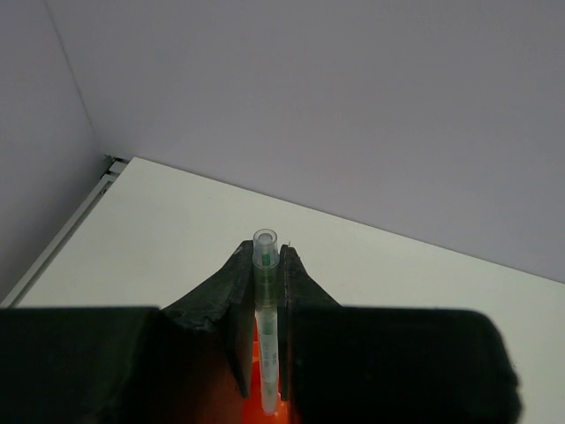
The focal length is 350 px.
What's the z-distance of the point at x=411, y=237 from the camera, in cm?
50.9 cm.
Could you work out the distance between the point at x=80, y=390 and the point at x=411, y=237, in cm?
52.3 cm.
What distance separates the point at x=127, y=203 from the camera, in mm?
482 mm.
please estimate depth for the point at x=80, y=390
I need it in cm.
2.9 cm.
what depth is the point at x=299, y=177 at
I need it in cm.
47.8 cm.
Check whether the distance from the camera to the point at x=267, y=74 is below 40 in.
Yes.
